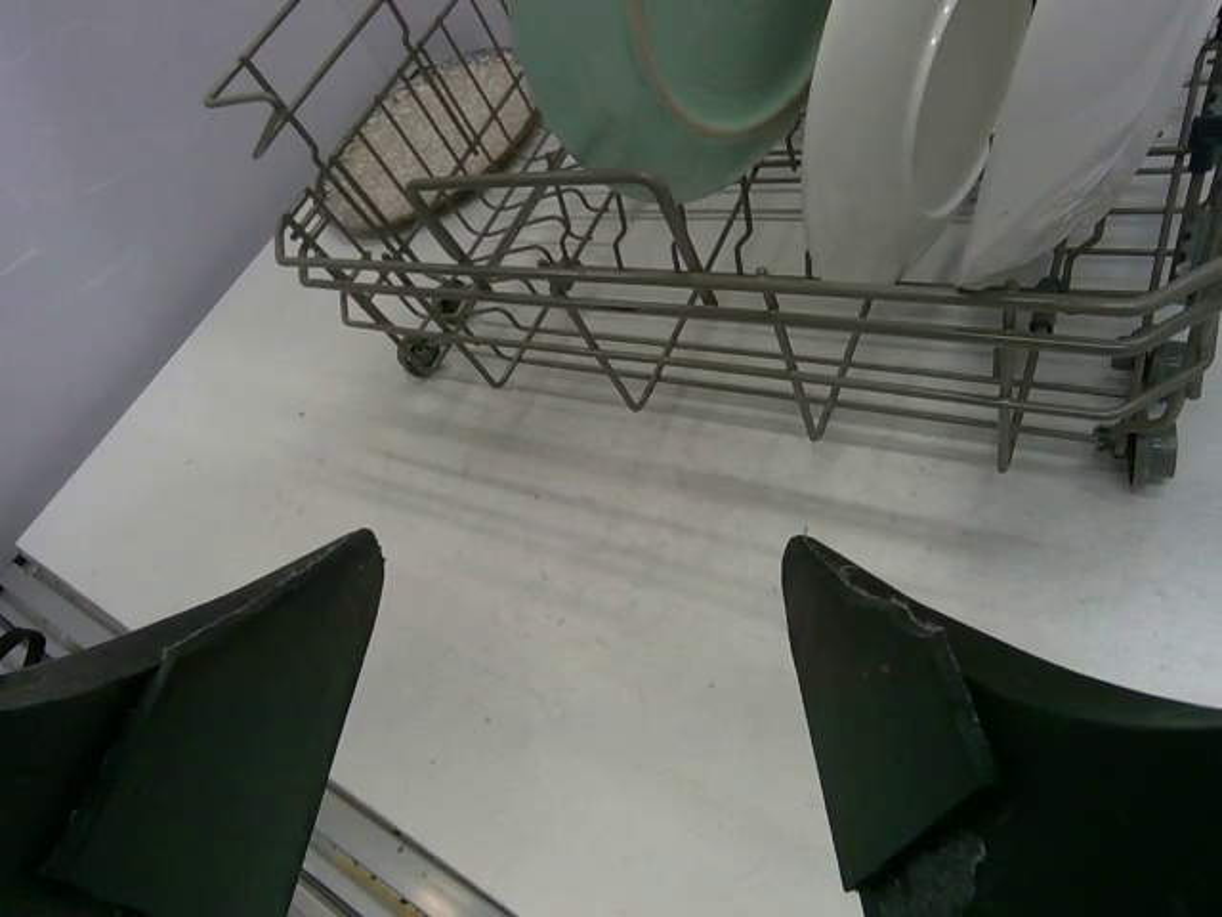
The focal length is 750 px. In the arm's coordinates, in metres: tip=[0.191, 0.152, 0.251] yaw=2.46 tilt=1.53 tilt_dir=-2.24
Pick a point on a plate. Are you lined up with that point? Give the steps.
Plate: pixel (909, 81)
Spot straight below the gripper: (806, 806)
Error right in the image ≈ 0.108 m
Error up in the image ≈ 0.220 m
Image right, in the arm's axes = (cos(yaw), sin(yaw)) = (cos(2.46), sin(2.46)) = (-0.777, 0.630)
Image up, in the arm's axes = (-sin(yaw), cos(yaw)) = (-0.630, -0.777)
Move = error right × image right + error up × image up = 0.108 × (-0.777, 0.630) + 0.220 × (-0.630, -0.777) = (-0.223, -0.103) m
New position = tip + move = (0.191, 0.152) + (-0.223, -0.103) = (-0.032, 0.049) m
Distance to move = √((-0.223)² + (-0.103)²) = 0.246 m
Lined up (within 0.02 m)? 0.246 ≥ 0.02, so no
